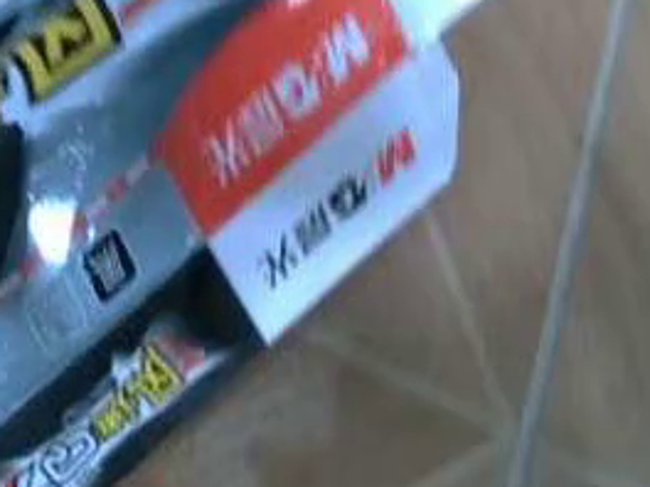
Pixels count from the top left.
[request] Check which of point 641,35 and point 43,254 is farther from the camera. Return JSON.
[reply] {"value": "point 641,35"}
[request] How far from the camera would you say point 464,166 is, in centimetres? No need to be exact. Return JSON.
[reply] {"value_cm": 16}
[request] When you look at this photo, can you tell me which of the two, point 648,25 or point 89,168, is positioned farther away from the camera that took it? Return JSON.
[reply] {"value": "point 648,25"}
